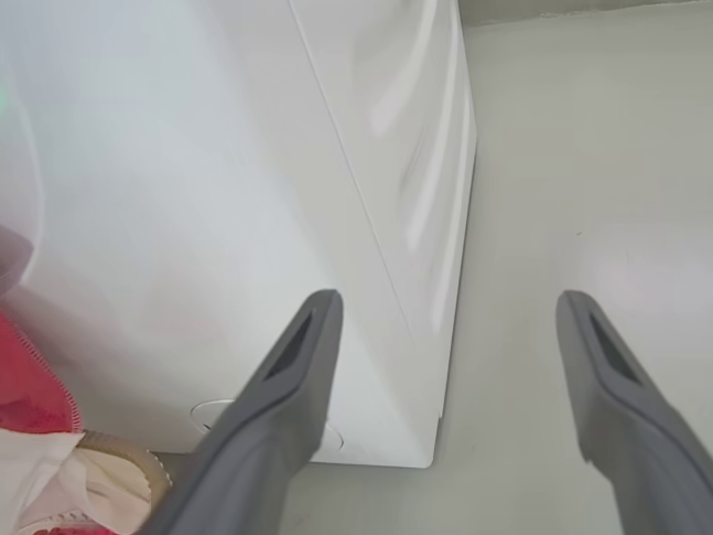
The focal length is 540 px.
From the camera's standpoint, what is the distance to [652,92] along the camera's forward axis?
0.709m

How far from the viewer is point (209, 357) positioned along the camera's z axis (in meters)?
0.330

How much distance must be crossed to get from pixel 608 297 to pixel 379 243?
0.309 metres

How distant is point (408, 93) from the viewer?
38.1cm

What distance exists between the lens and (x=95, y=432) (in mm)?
379

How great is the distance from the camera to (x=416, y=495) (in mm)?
436

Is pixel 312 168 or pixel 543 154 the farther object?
pixel 543 154

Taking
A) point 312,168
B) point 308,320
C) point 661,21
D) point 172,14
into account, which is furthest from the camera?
point 661,21

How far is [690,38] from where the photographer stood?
77.6cm

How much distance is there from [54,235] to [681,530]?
0.908 feet

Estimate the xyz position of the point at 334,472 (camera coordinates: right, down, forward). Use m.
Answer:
(-0.018, 0.176, 0.471)

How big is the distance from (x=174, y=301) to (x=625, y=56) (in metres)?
0.786

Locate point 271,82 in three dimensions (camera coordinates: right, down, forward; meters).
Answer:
(-0.030, -0.066, 0.199)

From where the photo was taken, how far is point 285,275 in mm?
253

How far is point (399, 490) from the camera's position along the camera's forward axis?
443 mm

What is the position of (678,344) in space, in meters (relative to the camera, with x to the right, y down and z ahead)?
(0.288, 0.070, 0.452)

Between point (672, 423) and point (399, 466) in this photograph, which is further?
point (399, 466)

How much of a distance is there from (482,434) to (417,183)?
222 millimetres

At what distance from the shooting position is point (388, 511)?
435 millimetres

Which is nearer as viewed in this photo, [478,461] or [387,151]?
[387,151]

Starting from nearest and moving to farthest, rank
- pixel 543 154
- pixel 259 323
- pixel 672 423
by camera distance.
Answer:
pixel 672 423, pixel 259 323, pixel 543 154

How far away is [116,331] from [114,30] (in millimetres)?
196

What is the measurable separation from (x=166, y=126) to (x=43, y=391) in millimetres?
229
